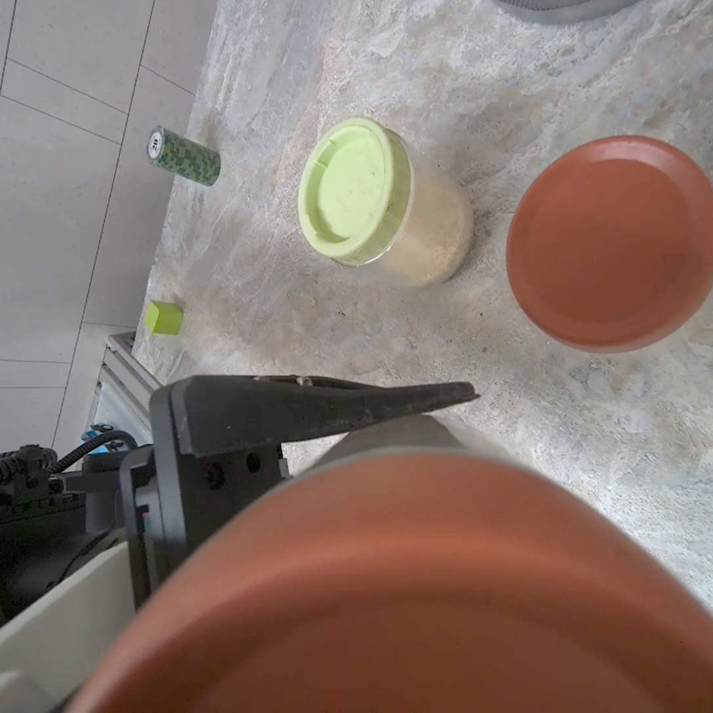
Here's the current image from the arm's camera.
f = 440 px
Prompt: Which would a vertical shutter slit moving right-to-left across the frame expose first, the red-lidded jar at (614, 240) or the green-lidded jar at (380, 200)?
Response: The red-lidded jar

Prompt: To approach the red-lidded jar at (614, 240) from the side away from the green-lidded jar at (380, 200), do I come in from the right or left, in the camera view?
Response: Right

